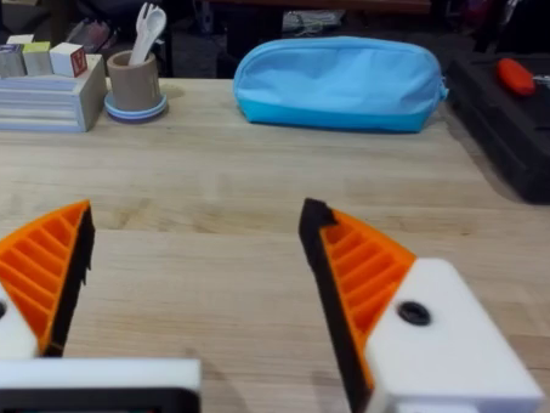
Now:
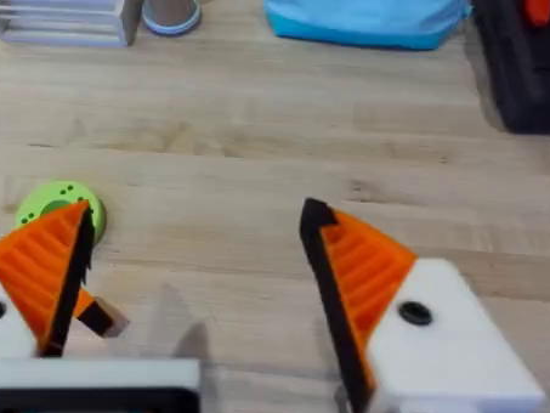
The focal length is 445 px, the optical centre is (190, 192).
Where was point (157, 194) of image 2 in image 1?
[107, 277]
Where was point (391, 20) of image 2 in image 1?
[369, 98]
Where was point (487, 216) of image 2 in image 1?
[541, 293]
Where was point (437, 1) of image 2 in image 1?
[413, 79]
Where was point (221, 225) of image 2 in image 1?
[194, 312]
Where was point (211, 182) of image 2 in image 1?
[180, 261]
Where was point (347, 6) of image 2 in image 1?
[321, 87]
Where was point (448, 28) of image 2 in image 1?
[429, 108]
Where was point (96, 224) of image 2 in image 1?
hidden
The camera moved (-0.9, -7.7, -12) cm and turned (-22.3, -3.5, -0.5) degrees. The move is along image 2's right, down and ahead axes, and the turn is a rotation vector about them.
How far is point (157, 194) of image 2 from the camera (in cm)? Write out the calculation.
Same point in image 1: (107, 277)
Lens distortion: small
With the camera's turn undone = (107, 277) rotated by (22.3, 3.5, 0.5) degrees = (135, 101)
Disparity in y = 101 - 194 = -93 px
Pixels from centre = 101 - 192 = -91 px
Depth = (focal length * move down - pixels from centre * move ahead) / disparity = (445 * (-7.7) - (-91) * (-12)) / (-93) = (-3426.5 - 1092) / (-93) = -4518.5 / (-93) = 48.6 cm
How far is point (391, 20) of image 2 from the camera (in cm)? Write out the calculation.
Same point in image 1: (369, 98)
Lens distortion: small
With the camera's turn undone = (369, 98) rotated by (22.3, 3.5, 0.5) degrees = (441, -115)
Disparity in y = -115 - 20 = -135 px
Pixels from centre = -115 - 192 = -307 px
Depth = (focal length * move down - pixels from centre * move ahead) / disparity = (445 * (-7.7) - (-307) * (-12)) / (-135) = (-3426.5 - 3684) / (-135) = -7110.5 / (-135) = 52.7 cm
